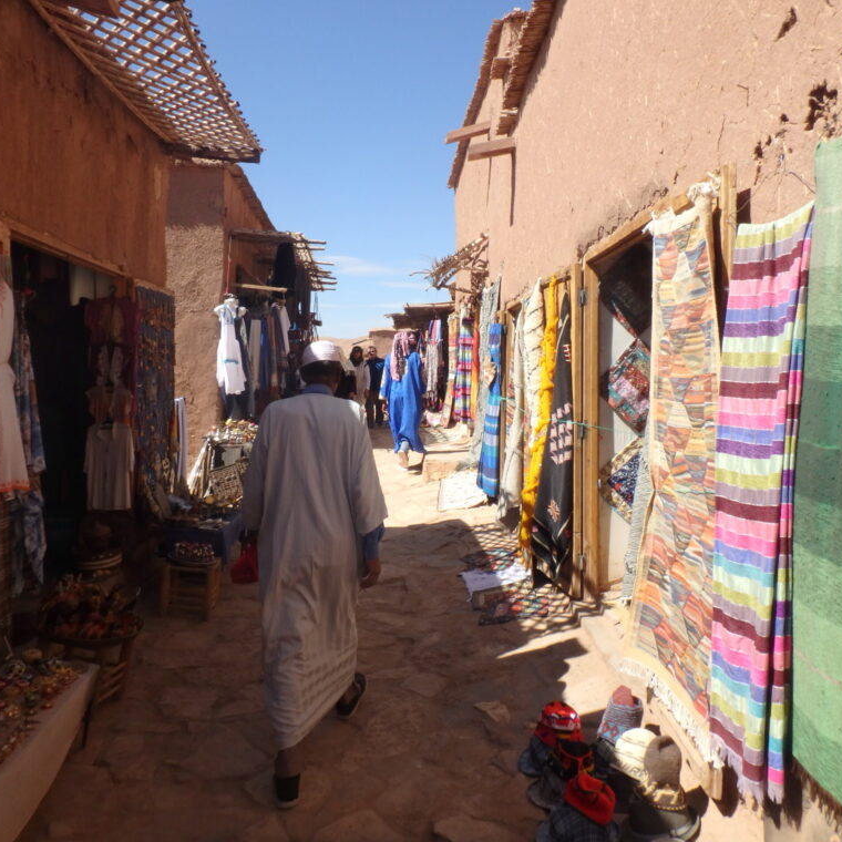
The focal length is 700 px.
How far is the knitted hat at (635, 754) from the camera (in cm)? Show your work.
Edge pixels: (643, 727), (631, 778)
Actual span ≈ 20.5 cm
Span in pixels = √((643 - 631)² + (778 - 727)²) = 52 px
Distance from the camera = focal length × actual span / span in pixels = 700 × 20.5 / 52 = 276.0 cm
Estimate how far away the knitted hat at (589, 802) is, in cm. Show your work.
Edge pixels: (566, 784), (614, 815)
Actual span ≈ 19.9 cm
Span in pixels = √((614 - 566)² + (815 - 784)²) = 57 px
Distance from the camera = focal length × actual span / span in pixels = 700 × 19.9 / 57 = 244.4 cm
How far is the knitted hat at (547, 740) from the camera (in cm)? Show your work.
Edge pixels: (565, 702), (530, 777)
Actual span ≈ 33.4 cm
Span in pixels = √((565 - 530)² + (777 - 702)²) = 83 px
Distance from the camera = focal length × actual span / span in pixels = 700 × 33.4 / 83 = 281.7 cm
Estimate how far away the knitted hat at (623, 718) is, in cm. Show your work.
Edge pixels: (640, 700), (596, 747)
Actual span ≈ 28.1 cm
Span in pixels = √((640 - 596)² + (747 - 700)²) = 64 px
Distance from the camera = focal length × actual span / span in pixels = 700 × 28.1 / 64 = 307.3 cm
